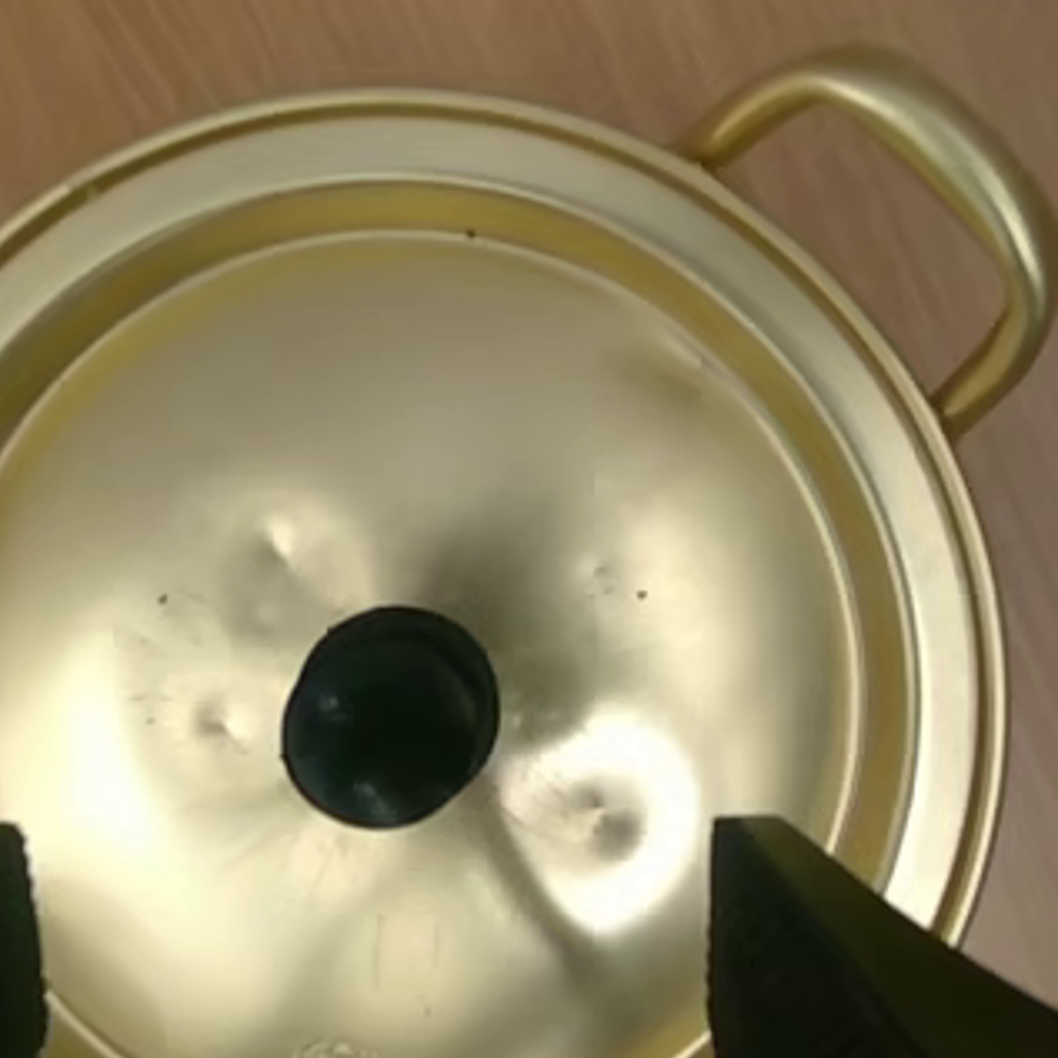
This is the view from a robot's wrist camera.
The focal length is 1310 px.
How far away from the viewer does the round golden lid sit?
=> 178 millimetres
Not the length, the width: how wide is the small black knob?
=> 27 millimetres
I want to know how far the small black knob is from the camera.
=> 152 millimetres
